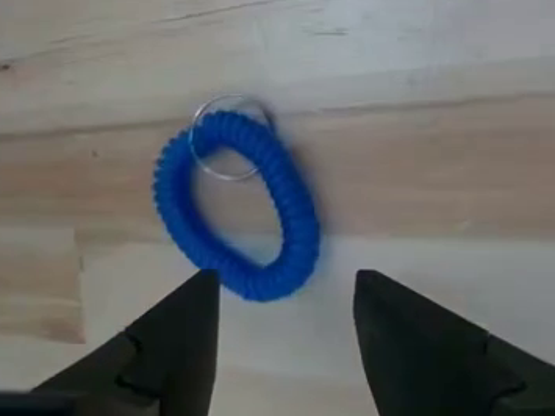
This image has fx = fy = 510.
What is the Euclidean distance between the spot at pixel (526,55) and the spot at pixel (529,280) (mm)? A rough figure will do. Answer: About 55 millimeters.
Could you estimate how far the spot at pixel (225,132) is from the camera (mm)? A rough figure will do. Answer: About 145 millimeters.
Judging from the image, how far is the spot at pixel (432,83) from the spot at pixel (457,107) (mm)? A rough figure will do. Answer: About 9 millimeters.
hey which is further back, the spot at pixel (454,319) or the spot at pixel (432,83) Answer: The spot at pixel (432,83).
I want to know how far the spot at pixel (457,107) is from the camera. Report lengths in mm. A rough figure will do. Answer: About 132 millimeters.
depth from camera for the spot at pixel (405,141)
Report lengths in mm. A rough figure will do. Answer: About 137 millimeters.
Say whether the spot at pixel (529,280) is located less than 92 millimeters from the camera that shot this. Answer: No.
